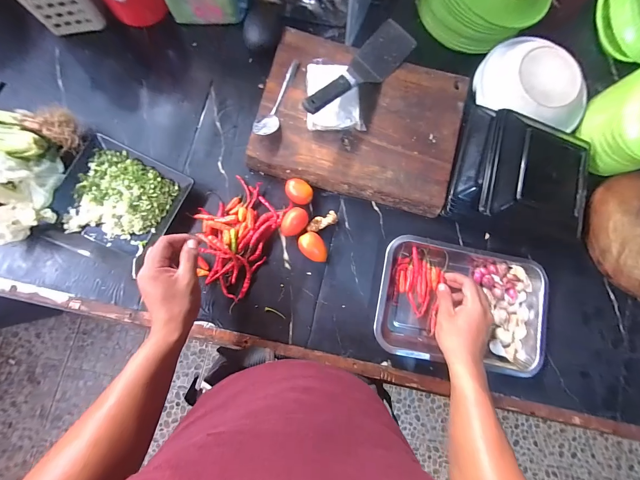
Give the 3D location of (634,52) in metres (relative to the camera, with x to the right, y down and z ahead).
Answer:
(0.662, -0.395, 0.579)

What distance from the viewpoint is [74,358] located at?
3.976ft

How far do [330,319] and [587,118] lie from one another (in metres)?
0.663

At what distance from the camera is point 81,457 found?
0.286 metres

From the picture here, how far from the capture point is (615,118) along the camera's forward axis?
1.636 feet

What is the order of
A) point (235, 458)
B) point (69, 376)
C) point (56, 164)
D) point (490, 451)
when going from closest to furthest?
point (235, 458)
point (490, 451)
point (56, 164)
point (69, 376)

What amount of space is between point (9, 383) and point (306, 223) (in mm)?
1581

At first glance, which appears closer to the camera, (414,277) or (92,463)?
(92,463)

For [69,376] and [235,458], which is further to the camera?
[69,376]

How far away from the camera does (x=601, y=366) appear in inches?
20.33

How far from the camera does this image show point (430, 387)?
0.494 meters

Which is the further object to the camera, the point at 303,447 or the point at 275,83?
the point at 275,83

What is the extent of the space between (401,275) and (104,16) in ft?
2.426

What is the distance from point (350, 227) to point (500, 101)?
1.241 ft

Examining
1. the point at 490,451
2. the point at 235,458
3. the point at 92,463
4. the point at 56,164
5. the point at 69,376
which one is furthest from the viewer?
the point at 69,376

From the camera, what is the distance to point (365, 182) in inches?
19.62

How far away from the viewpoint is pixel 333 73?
483 millimetres

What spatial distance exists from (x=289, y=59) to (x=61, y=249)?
0.524m

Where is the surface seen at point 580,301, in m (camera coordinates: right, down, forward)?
(0.493, 0.115, 0.521)

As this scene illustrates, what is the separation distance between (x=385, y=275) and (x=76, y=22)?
72.6 cm

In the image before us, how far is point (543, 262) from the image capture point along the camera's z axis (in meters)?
0.517

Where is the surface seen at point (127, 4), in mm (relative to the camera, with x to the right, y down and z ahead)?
(-341, -419, 486)

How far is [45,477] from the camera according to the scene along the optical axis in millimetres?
275
